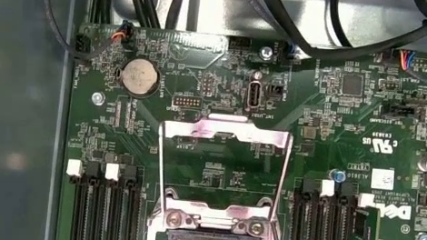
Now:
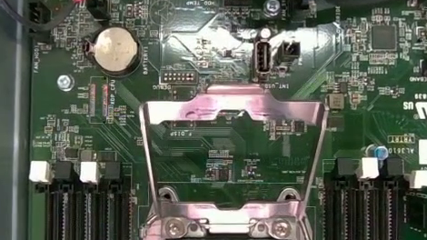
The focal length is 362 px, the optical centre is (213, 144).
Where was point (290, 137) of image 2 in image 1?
[270, 157]
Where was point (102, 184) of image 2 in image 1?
[120, 181]
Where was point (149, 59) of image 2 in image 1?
[165, 86]
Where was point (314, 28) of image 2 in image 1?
[298, 73]
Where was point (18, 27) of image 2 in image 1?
[66, 53]
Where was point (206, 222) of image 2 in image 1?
[199, 218]
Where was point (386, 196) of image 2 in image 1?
[341, 211]
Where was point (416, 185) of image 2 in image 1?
[362, 204]
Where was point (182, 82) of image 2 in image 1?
[189, 106]
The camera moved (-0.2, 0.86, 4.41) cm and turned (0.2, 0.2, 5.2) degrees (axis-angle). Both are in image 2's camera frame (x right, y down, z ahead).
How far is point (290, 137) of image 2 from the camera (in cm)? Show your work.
In image 1: (270, 157)
Lens distortion: small
Without the rotation = (270, 157) rotated by (-0.2, -0.2, -5.2) degrees = (270, 153)
Parallax in x = 270 - 290 = -20 px
Pixels from centre = 270 - 213 = 57 px
Depth = (focal length * move right - pixels from centre * move ahead) / parallax = (362 * (-0.2) - 57 * 4.41) / (-20) = (-72.4 - 251.37) / (-20) = -323.77 / (-20) = 16.2 cm
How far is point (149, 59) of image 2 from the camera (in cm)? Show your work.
In image 1: (165, 86)
Lens distortion: small
Without the rotation = (165, 86) rotated by (-0.2, -0.2, -5.2) degrees = (159, 92)
Parallax in y = 92 - 59 = 33 px
Pixels from centre = 92 - 144 = -52 px
Depth = (focal length * move down - pixels from centre * move ahead) / parallax = (362 * 0.86 - (-52) * 4.41) / 33 = (311.32 - (-229.32)) / 33 = 540.64 / 33 = 16.4 cm
